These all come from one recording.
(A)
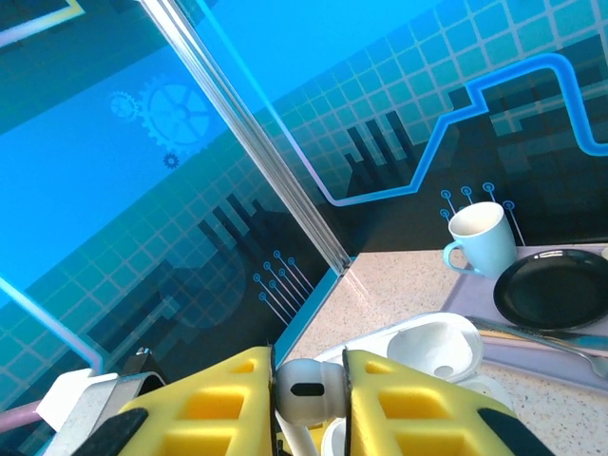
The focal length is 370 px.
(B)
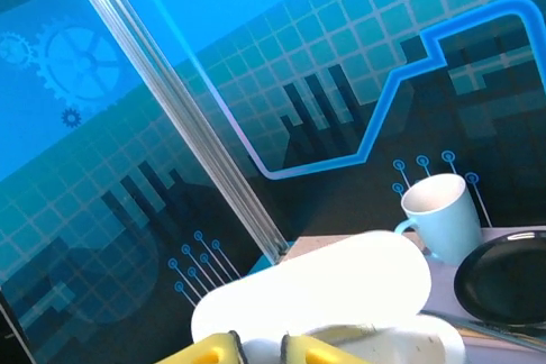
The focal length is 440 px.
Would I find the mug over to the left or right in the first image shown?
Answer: Right
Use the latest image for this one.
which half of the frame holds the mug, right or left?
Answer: Right
